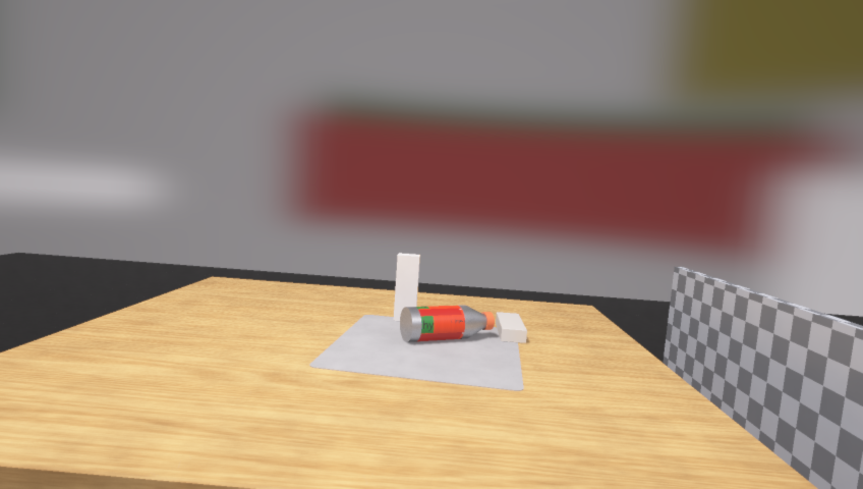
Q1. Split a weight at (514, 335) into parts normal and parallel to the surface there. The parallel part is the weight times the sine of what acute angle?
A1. ~90°

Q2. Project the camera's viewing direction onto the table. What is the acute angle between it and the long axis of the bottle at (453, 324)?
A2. ~66°

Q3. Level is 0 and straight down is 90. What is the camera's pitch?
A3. ~6°

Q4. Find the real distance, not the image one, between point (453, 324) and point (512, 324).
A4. ~12.2 centimeters

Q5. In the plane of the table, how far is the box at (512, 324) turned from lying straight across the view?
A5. ~87°

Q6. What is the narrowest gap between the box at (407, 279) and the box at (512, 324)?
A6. ~14.6 centimeters

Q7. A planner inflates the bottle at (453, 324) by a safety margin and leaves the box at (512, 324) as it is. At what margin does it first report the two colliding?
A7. ~1.2 centimeters

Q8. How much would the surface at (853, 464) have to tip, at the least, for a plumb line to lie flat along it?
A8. ~0°

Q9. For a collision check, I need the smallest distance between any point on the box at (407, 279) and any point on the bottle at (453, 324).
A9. ~7.8 centimeters

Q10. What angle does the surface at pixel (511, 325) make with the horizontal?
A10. ~2°

